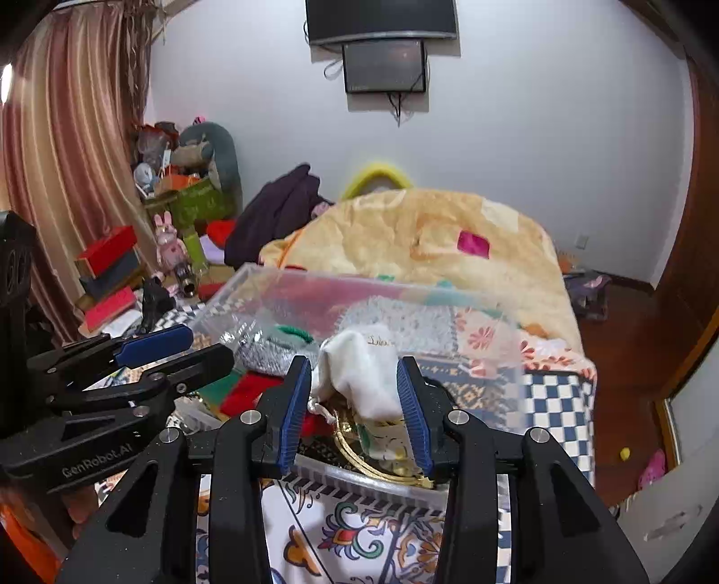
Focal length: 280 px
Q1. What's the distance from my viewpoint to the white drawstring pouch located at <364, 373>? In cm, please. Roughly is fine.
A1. Close to 13 centimeters.

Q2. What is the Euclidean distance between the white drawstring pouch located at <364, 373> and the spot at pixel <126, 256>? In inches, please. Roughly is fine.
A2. Somewhere around 47 inches.

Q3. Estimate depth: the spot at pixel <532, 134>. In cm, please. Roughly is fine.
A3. Looks like 101 centimeters.

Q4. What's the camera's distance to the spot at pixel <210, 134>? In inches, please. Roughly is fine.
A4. The spot at pixel <210, 134> sits about 52 inches away.

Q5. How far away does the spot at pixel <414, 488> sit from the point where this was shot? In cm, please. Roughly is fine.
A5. Its depth is about 11 centimeters.

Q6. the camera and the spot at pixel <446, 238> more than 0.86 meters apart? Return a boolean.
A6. false

